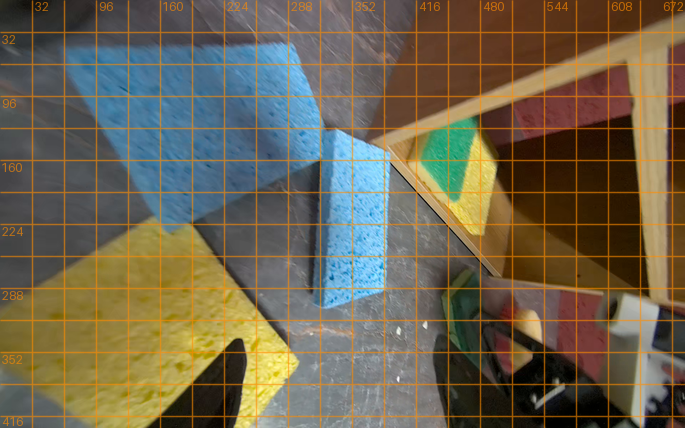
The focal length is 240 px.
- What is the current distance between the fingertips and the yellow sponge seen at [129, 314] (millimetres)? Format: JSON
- {"value_mm": 98}
